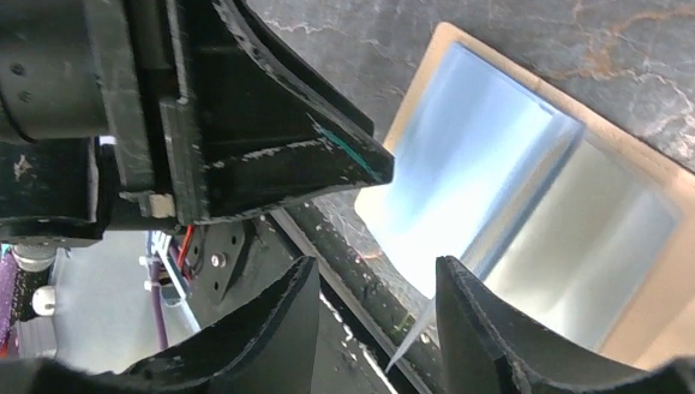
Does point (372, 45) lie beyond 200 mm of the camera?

yep

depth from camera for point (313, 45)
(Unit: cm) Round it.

31

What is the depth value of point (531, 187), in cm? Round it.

20

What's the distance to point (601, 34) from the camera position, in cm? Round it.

18

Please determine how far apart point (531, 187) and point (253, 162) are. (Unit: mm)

107

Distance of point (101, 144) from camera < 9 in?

nope

